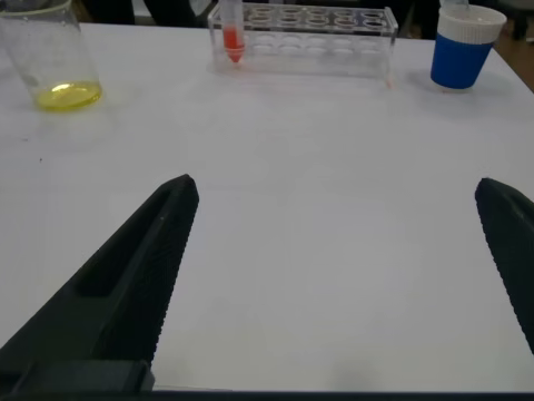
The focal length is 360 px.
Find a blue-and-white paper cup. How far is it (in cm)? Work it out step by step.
Pixel: (470, 27)
Opposite edges: (436, 43), (489, 50)
Size in the image = √((489 - 436)² + (50 - 43)²) = 53 px
Real size ≈ 6.3 cm
Depth = focal length × real size / size in the image = 360 × 6.3 / 53 = 42.8 cm
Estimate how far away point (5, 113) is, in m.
0.409
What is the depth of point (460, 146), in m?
0.391
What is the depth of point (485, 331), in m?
0.241
